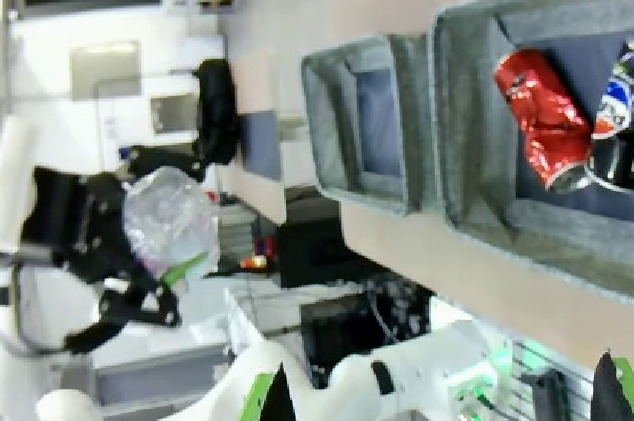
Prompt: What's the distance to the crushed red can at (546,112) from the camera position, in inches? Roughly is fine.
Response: 18 in.

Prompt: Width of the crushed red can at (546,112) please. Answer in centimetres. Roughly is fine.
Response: 5 cm

